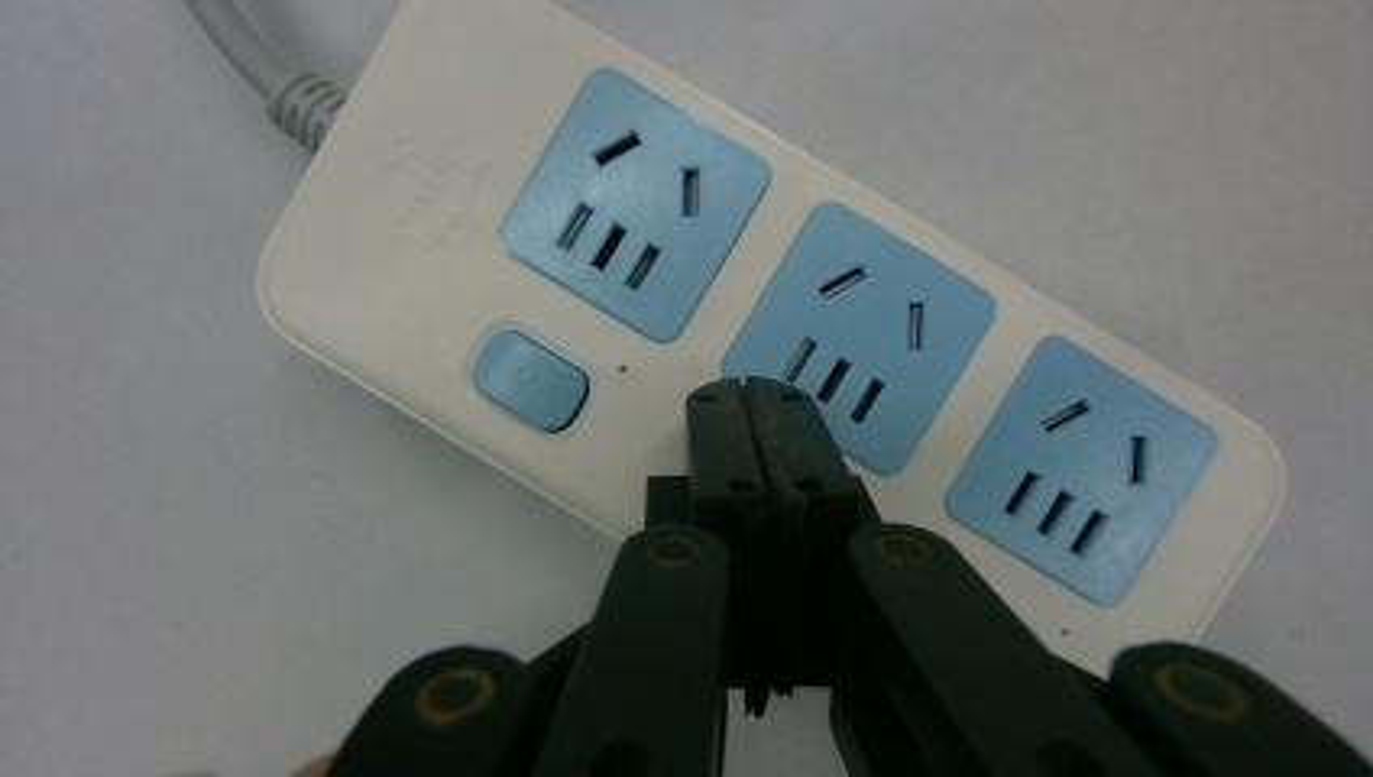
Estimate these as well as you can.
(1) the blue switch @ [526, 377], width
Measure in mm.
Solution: 12mm
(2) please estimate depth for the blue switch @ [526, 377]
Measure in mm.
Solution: 117mm
